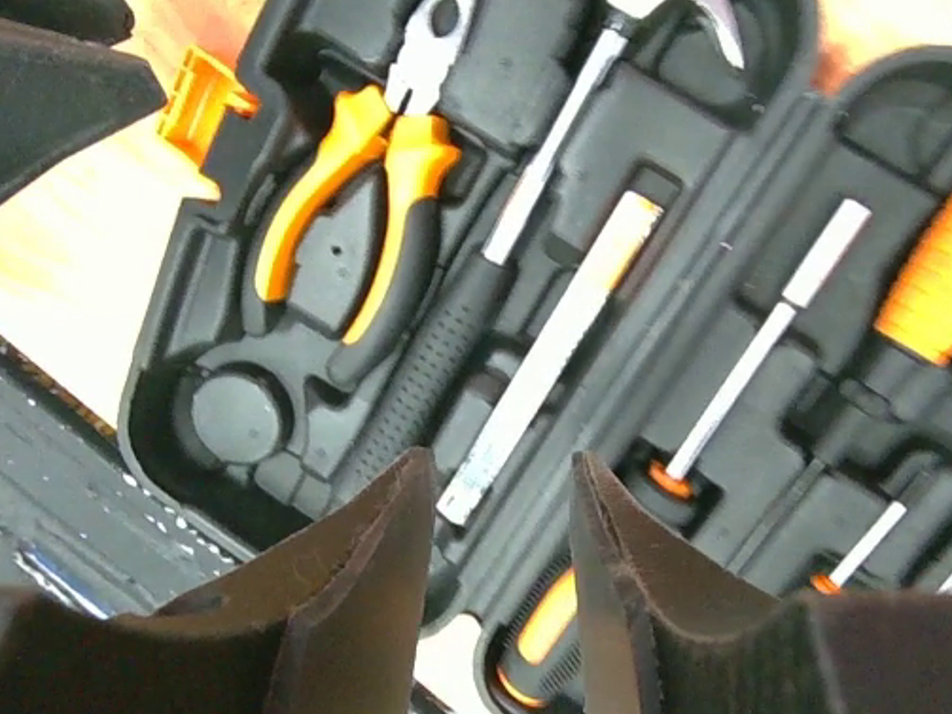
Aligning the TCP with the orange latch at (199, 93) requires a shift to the left.
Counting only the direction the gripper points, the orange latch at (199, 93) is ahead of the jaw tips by 15.4 cm.
